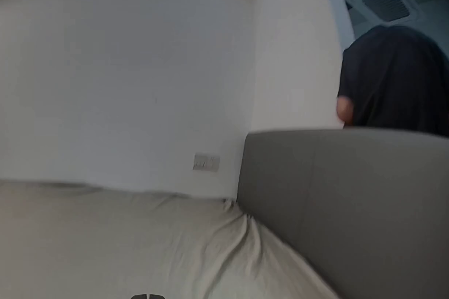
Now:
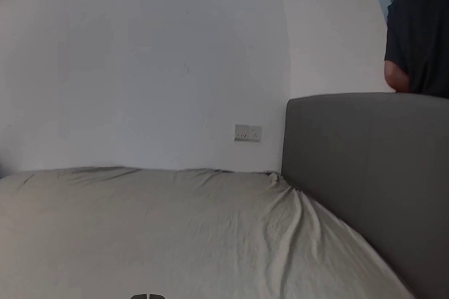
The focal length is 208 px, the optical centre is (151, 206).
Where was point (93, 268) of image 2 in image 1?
[43, 268]
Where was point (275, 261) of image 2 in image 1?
[206, 275]
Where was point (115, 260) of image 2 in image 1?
[63, 264]
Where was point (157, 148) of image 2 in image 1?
[120, 170]
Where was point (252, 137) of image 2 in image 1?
[210, 166]
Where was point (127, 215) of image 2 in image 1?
[81, 228]
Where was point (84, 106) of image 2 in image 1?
[57, 123]
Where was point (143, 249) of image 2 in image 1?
[89, 257]
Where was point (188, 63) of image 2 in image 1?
[157, 92]
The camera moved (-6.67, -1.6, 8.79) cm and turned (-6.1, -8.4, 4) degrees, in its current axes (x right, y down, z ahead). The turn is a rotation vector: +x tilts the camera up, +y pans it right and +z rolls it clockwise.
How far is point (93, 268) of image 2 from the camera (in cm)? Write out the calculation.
Match in image 1: (43, 268)
Lens distortion: too large to triangulate
Estimated depth ≈ 46.4 cm
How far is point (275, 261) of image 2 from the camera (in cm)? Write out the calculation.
Match in image 1: (206, 275)
Lens distortion: too large to triangulate
Estimated depth ≈ 45.4 cm
